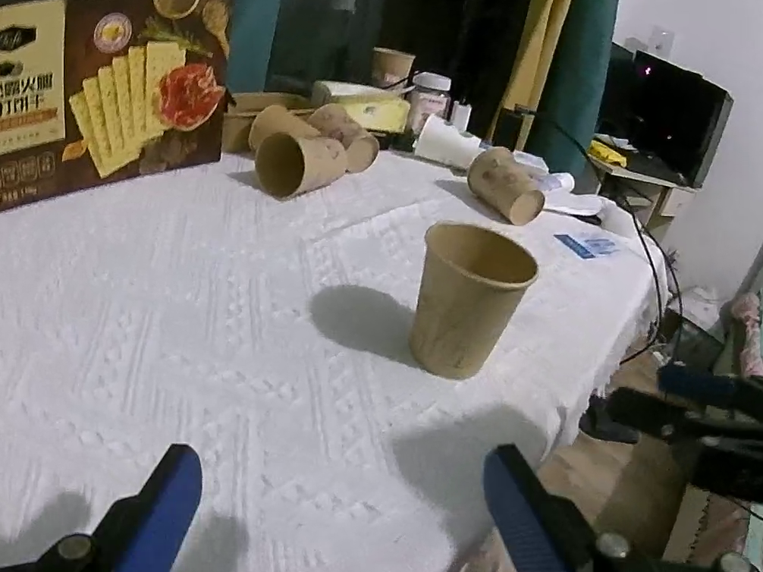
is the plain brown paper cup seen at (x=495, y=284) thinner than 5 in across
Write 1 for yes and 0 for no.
1
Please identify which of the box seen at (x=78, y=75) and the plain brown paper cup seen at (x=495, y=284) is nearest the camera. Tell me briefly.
the plain brown paper cup
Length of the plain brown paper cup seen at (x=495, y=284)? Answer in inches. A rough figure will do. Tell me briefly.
Estimated 4 in.
